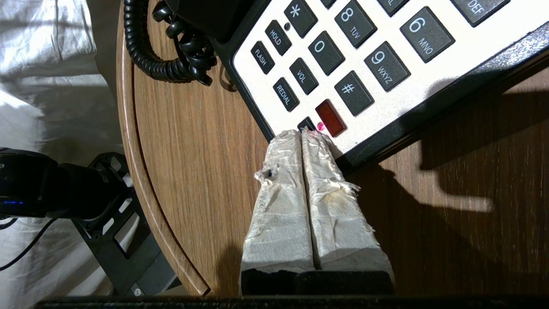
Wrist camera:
the keypad seen at (x=427, y=35) end-to-end length (cm) = 1.5
lens-to-keypad seen at (x=427, y=35) distance (cm) = 8.8
